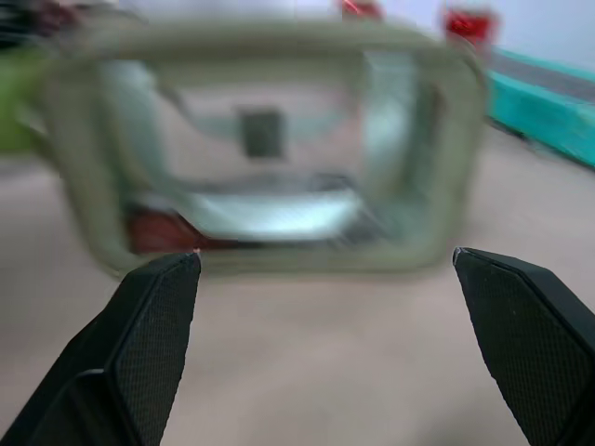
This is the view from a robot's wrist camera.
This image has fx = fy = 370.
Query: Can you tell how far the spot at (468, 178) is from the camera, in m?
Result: It's 0.218 m away.
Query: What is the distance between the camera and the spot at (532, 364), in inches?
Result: It's 2.7 in away.
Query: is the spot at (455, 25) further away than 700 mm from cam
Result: no
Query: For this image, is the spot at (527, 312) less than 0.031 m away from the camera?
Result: no
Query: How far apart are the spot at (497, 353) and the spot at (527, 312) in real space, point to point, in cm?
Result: It comes to 1.5 cm.
